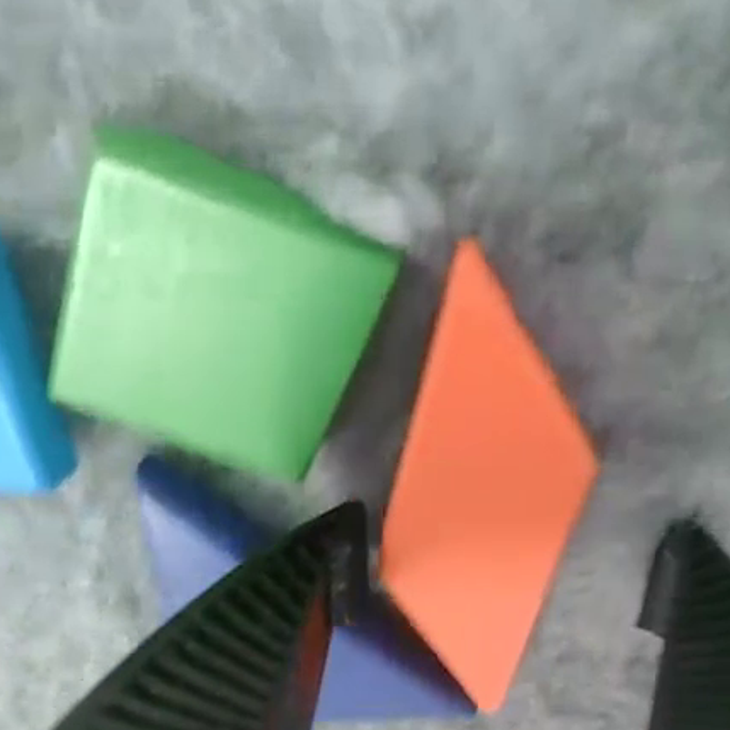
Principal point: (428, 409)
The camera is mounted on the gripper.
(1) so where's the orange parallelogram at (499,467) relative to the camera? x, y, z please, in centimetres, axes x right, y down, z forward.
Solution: (0.9, 0.7, 9.7)
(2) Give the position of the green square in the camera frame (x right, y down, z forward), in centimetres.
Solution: (-2.4, -1.2, 8.9)
